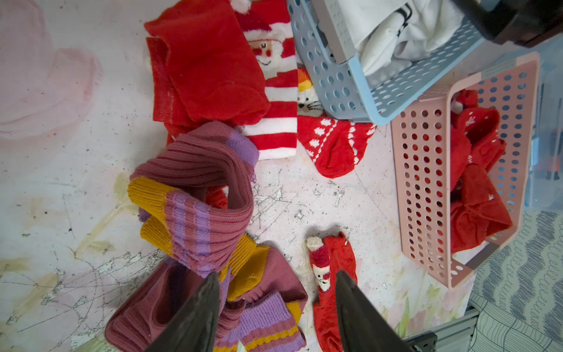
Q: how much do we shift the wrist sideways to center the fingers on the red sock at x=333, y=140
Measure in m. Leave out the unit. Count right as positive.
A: +0.071
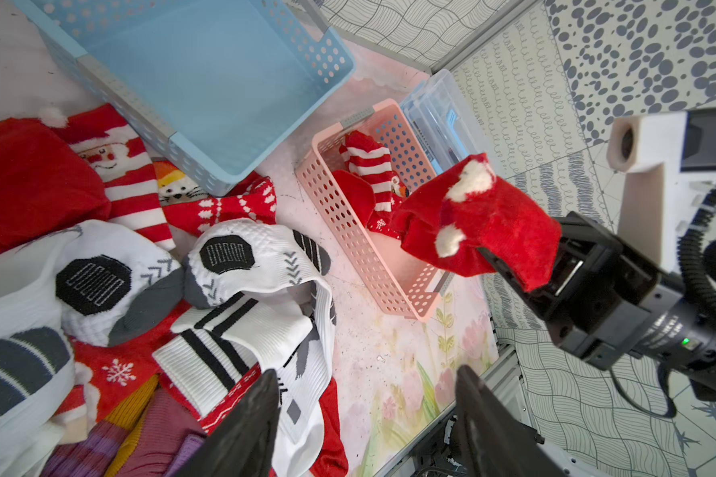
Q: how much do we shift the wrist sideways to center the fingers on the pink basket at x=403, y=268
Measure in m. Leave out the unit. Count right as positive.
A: +0.068
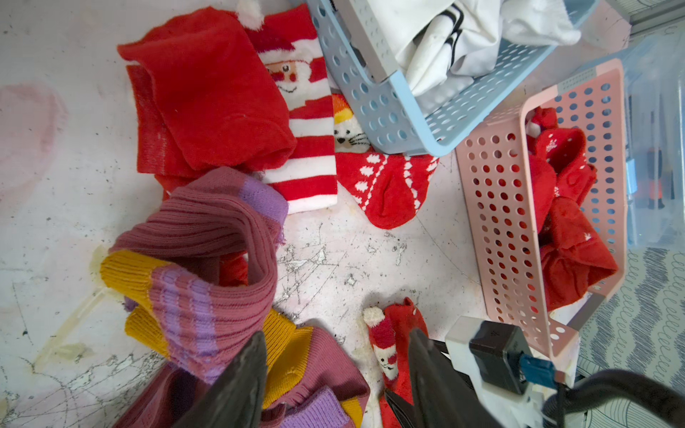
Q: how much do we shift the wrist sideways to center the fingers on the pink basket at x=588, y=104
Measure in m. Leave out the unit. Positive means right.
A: +0.336
